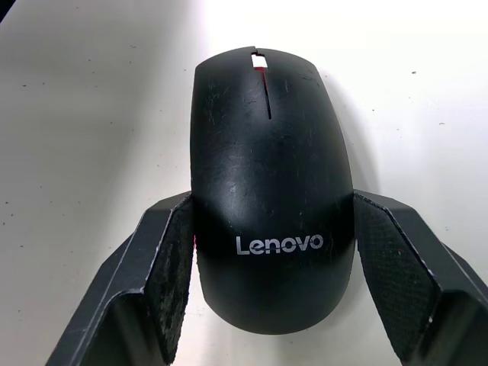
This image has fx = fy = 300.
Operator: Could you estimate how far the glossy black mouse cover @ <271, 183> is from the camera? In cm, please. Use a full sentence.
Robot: Relative to the camera, the glossy black mouse cover @ <271, 183> sits at a depth of 8.9 cm.
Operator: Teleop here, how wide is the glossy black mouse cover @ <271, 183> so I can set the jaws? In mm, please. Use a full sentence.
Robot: The true width of the glossy black mouse cover @ <271, 183> is 53 mm.
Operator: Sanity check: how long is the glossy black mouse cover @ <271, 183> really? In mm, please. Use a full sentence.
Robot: Tip to tip, the glossy black mouse cover @ <271, 183> measures about 105 mm.
